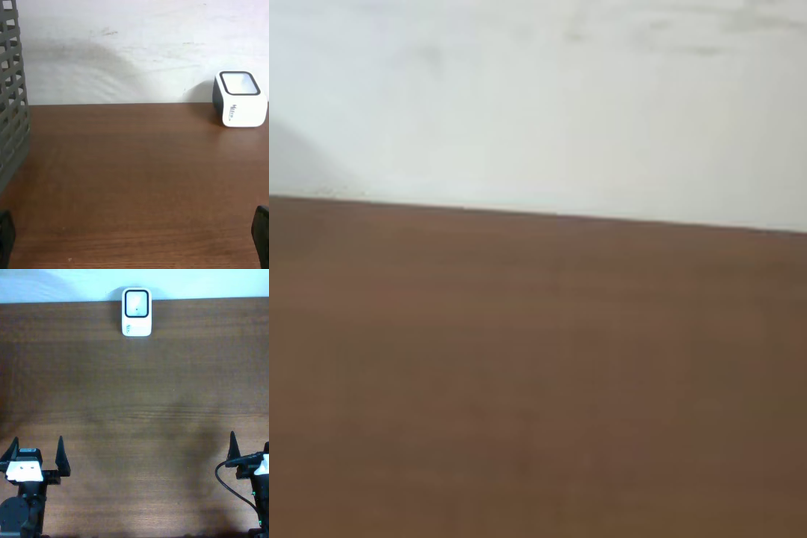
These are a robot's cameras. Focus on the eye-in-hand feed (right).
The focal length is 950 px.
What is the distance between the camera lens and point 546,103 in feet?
2.00

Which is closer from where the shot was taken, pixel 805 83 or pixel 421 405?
pixel 421 405

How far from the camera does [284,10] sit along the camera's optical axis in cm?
59.0

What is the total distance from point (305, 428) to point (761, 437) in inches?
8.01

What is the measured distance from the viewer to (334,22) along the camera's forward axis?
591 mm

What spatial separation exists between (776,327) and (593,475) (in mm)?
176

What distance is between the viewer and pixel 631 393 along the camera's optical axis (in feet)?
1.47

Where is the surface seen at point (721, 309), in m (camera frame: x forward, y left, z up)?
(0.533, -0.104, -0.024)

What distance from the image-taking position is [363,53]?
0.60 metres

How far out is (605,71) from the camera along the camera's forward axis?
59.9 cm

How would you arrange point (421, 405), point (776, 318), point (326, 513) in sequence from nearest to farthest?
1. point (326, 513)
2. point (421, 405)
3. point (776, 318)

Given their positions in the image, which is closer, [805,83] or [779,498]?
[779,498]

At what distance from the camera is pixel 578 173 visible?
2.062 feet

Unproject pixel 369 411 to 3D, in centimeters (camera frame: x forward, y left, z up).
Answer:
(42.4, 7.6, -6.5)

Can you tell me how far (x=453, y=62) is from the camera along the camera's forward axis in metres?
0.60

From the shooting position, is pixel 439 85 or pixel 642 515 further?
pixel 439 85

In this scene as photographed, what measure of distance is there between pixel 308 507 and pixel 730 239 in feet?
1.17

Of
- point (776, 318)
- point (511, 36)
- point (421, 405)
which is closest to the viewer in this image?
point (421, 405)

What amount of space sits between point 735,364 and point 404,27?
291mm

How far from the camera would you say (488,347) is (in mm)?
481

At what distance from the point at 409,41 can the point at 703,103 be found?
188 mm

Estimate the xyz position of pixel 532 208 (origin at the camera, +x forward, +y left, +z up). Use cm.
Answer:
(64.1, 0.3, 4.0)

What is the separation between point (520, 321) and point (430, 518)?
0.541 ft
